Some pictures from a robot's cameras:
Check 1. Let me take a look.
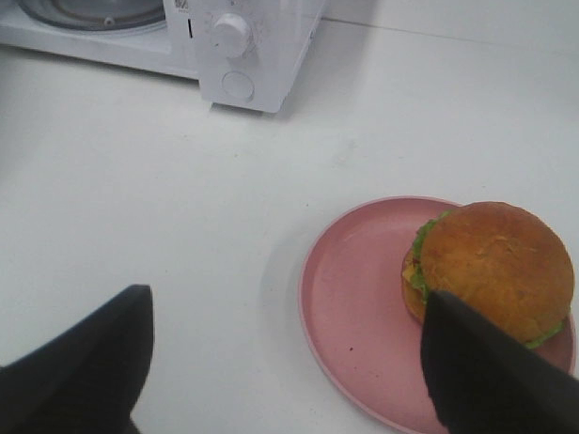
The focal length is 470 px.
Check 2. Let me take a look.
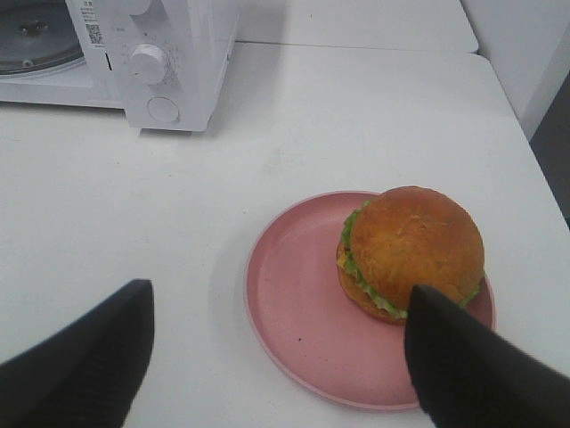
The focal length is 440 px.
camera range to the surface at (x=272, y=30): 71.5cm
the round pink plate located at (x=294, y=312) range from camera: 38.0cm
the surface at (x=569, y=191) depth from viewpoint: 54.0cm
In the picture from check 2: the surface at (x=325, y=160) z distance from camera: 51.3cm
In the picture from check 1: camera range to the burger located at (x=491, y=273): 29.0cm
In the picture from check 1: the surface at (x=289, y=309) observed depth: 38.7cm
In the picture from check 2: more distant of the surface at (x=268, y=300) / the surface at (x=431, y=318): The surface at (x=268, y=300)
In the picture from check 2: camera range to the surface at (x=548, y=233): 44.6cm
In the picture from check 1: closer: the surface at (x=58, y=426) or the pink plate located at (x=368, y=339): The surface at (x=58, y=426)
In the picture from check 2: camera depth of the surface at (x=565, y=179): 55.0cm
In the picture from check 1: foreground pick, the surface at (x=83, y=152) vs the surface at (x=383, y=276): The surface at (x=383, y=276)
